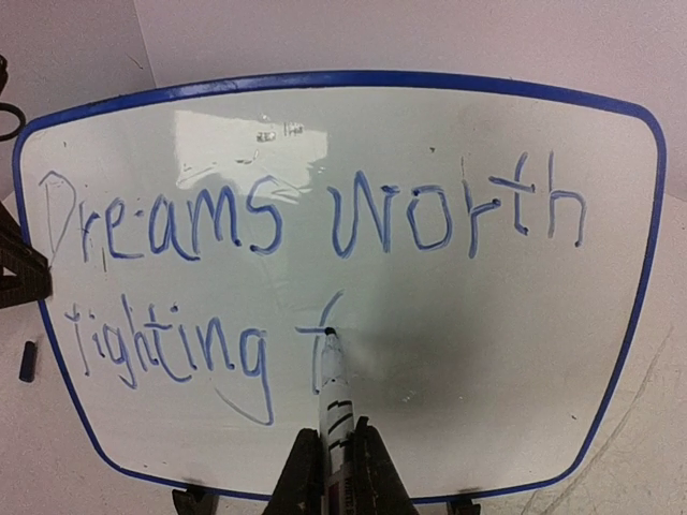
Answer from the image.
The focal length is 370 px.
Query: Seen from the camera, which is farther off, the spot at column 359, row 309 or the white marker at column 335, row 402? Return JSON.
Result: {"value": "spot at column 359, row 309"}
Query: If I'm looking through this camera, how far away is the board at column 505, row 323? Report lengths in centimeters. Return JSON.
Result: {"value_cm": 13.6}
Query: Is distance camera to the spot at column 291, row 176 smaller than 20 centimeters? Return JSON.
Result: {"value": true}
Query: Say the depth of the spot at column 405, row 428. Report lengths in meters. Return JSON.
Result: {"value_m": 0.154}
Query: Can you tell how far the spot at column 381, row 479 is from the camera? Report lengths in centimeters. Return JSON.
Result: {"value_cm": 6.8}
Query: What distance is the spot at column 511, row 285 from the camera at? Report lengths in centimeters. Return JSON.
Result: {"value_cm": 13.1}
